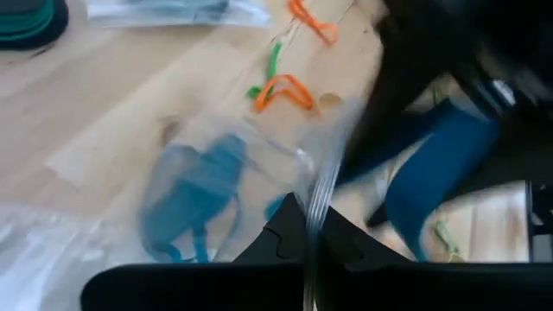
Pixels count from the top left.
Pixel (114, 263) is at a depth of 0.17 m.
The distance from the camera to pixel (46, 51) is 0.19 m.
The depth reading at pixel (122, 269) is 0.03 m.
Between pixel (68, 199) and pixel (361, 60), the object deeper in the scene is pixel (361, 60).
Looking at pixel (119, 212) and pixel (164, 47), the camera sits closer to pixel (119, 212).
